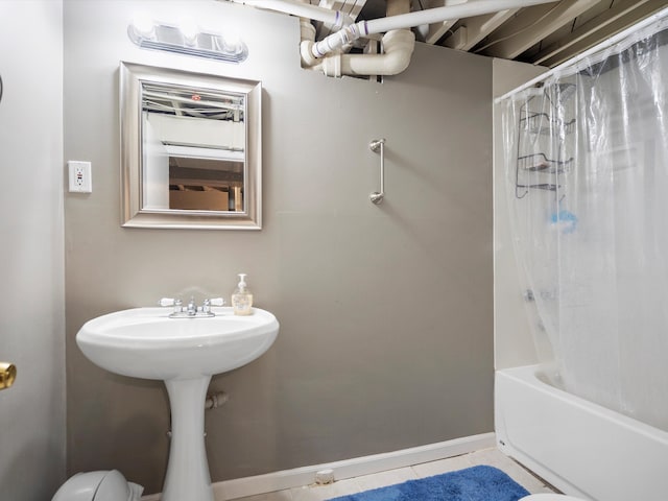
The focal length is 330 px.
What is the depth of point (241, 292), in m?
1.321
